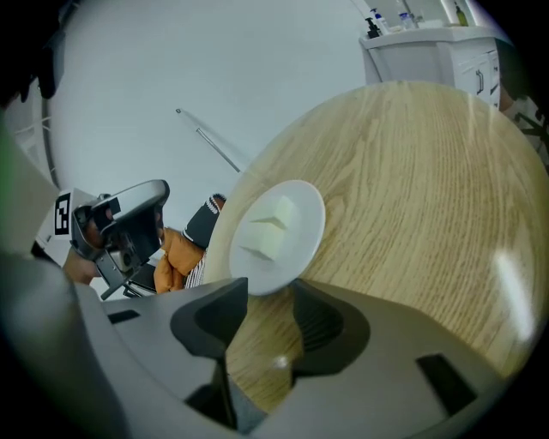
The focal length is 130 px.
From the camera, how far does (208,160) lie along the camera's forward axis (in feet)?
2.337

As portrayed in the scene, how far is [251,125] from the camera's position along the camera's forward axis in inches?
23.69

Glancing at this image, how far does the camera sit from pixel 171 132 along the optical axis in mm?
543

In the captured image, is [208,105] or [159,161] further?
[159,161]

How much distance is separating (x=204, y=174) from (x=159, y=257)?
1.154m

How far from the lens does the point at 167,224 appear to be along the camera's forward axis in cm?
107.2

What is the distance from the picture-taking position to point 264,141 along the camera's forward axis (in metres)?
0.677

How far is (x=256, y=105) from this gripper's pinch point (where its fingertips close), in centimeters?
74.8

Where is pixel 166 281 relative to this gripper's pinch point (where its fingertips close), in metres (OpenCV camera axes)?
(-1.110, 0.606, 0.905)

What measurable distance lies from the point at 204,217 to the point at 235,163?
0.528m

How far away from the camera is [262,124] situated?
1.983 ft

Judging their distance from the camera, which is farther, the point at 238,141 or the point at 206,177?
the point at 206,177

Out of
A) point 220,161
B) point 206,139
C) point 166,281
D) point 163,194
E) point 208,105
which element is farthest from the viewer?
point 166,281

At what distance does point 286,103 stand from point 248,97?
189 mm

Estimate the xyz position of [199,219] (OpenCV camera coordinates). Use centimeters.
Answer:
(-64.6, 1.6, 99.8)

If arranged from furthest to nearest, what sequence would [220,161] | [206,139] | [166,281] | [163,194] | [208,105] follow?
1. [166,281]
2. [220,161]
3. [206,139]
4. [208,105]
5. [163,194]

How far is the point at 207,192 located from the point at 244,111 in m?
0.595

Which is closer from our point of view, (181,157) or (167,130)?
(167,130)

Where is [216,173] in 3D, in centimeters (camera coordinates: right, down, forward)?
(-39.1, -28.5, 78.2)

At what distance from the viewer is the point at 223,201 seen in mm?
942

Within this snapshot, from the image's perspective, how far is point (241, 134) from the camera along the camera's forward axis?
62.9 cm

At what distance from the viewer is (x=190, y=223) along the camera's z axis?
1.032 metres

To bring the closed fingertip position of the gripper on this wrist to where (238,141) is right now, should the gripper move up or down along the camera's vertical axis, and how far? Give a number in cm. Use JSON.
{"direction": "up", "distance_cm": 48.3}

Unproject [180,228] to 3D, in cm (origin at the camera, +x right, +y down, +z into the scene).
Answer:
(-96.1, 11.4, 113.0)

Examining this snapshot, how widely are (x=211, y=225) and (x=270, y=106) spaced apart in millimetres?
941

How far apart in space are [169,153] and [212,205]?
1.538 feet
